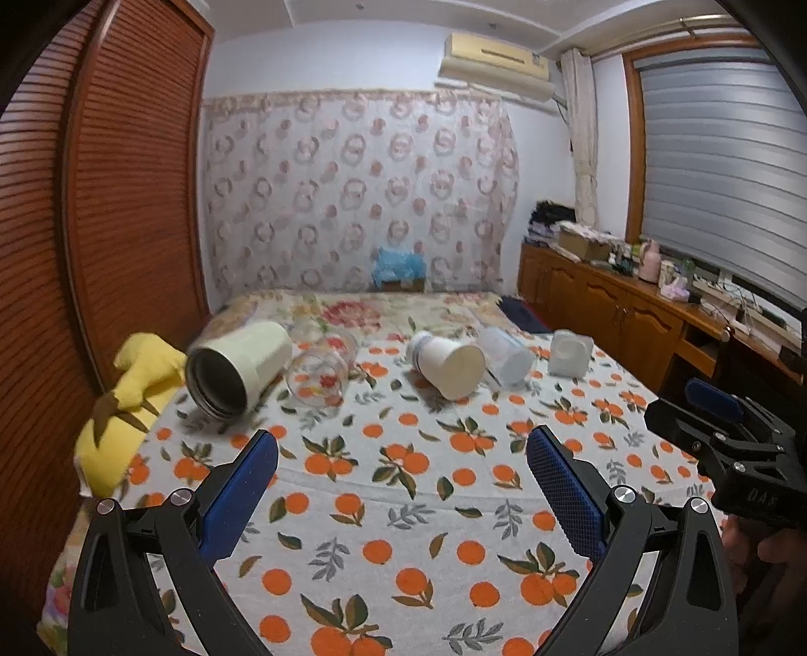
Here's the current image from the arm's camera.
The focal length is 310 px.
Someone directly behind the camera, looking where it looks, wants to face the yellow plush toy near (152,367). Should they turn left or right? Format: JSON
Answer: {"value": "left"}
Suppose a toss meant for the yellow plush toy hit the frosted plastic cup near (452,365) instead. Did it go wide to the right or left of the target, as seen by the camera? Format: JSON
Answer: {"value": "right"}
